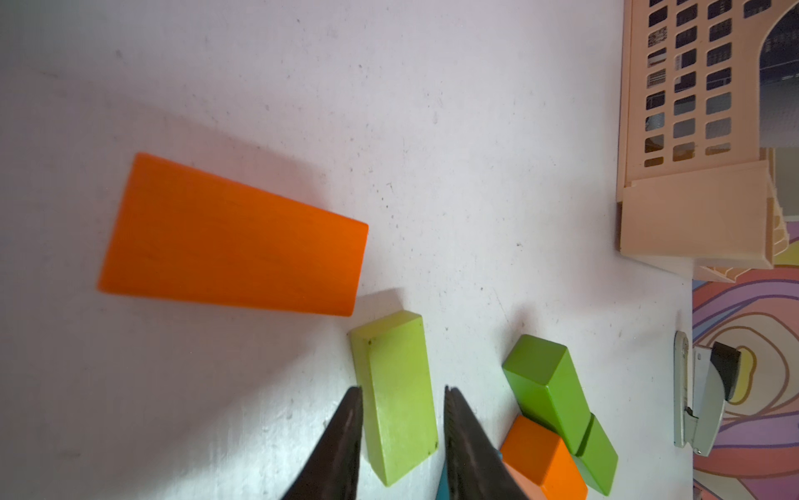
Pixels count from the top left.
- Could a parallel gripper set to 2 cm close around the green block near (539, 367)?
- no
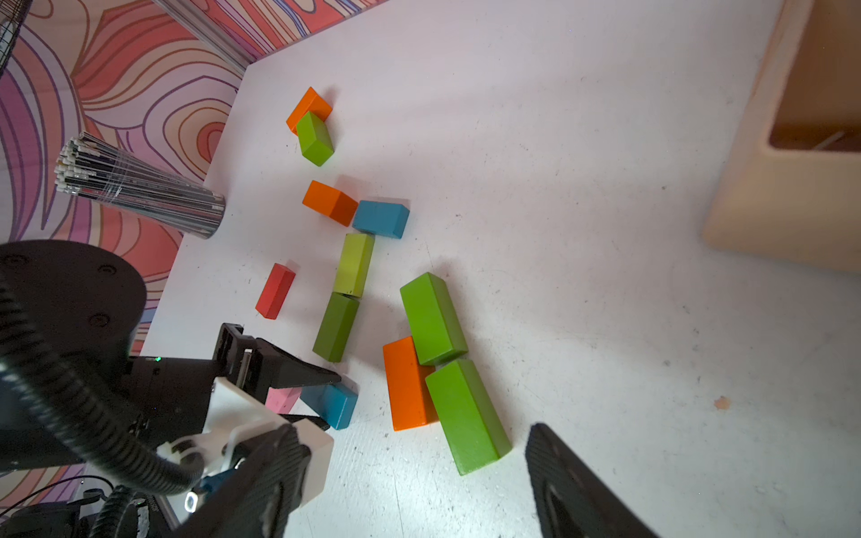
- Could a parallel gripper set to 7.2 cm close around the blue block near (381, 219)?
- yes
